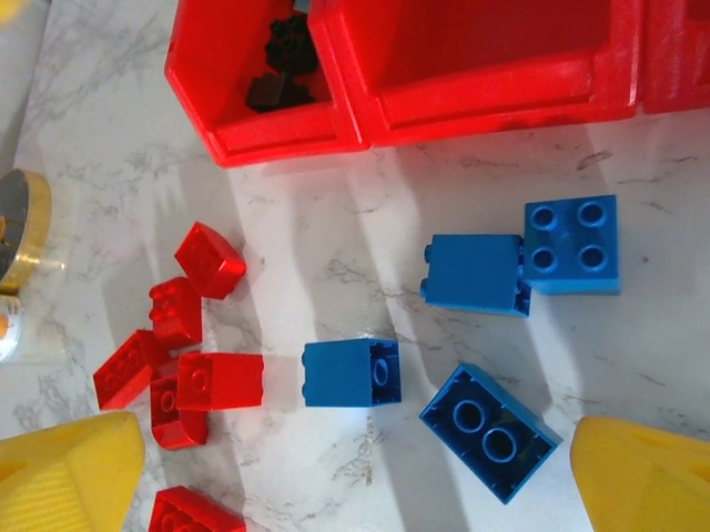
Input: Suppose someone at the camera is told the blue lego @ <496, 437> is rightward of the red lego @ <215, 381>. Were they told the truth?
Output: Yes.
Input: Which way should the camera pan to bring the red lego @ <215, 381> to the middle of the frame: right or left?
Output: Left.
